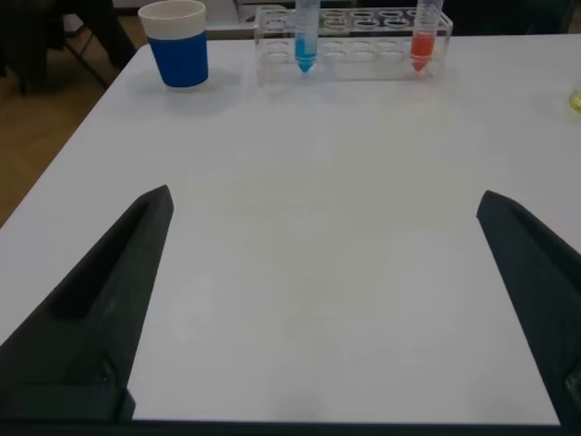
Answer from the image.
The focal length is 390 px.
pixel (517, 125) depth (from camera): 42.8 centimetres.
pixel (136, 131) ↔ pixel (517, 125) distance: 42.2 centimetres.
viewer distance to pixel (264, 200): 34.6 centimetres.
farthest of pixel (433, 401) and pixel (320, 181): Pixel (320, 181).
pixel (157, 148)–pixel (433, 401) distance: 33.6 centimetres.
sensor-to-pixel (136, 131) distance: 43.2 centimetres.
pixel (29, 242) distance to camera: 31.3 centimetres.
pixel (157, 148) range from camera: 40.5 centimetres.
